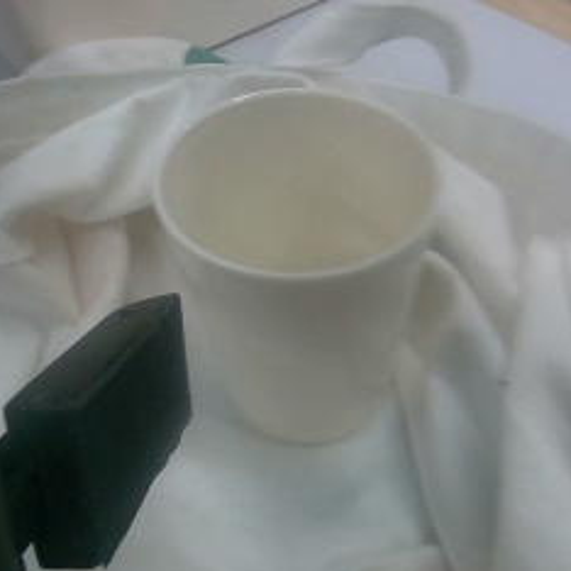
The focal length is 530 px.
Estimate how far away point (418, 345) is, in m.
0.194
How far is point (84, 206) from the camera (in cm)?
19.8
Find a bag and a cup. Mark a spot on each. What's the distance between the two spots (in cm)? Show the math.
Bag: at (1, 242), depth: about 17.3 cm
Cup: at (296, 189), depth: about 17.4 cm
Gap in the image plane: about 9.9 cm
Depth gap = 17.4 - 17.3 = 0.1 cm
Total distance = sqrt(gap in the image plane^2 + depth gap^2) = sqrt(9.9^2 + 0.1^2) = 9.9 cm
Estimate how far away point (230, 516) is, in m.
0.177
